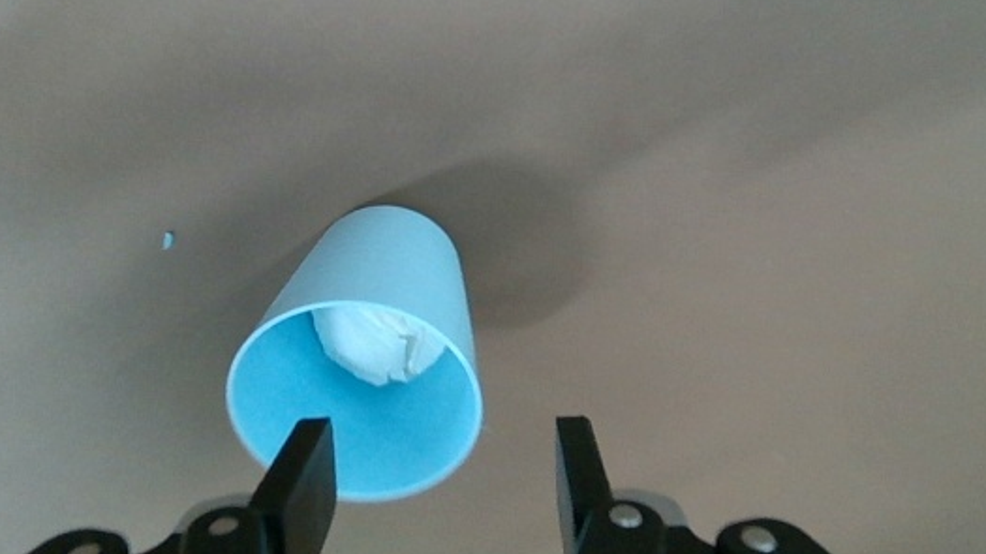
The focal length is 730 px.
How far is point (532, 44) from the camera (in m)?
0.26
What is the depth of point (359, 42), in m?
0.26
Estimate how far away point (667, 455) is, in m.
0.34
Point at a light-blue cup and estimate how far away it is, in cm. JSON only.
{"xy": [402, 434], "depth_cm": 24.0}
